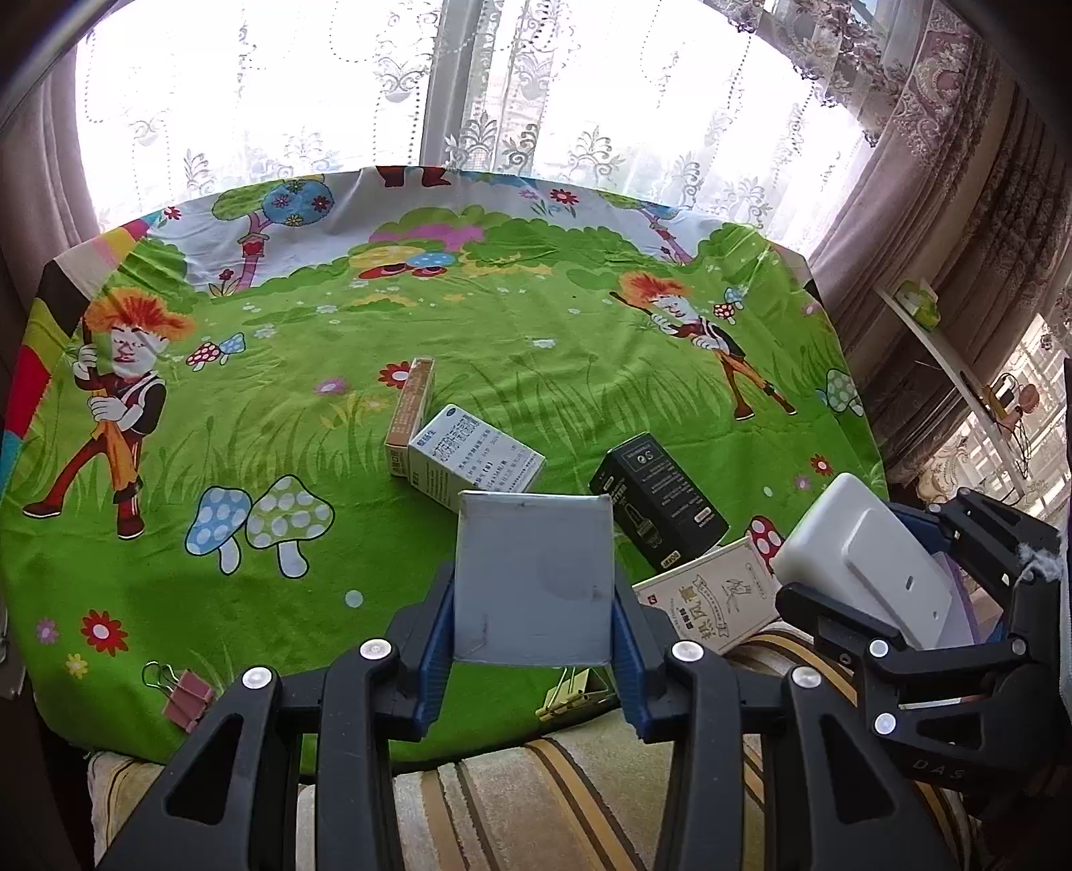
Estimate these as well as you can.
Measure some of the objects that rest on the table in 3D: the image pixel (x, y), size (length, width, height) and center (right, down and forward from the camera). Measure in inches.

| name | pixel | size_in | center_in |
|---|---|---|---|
| beige box | [408, 418] | [3.2, 0.7, 1.2] | [-3.1, -0.5, 10.3] |

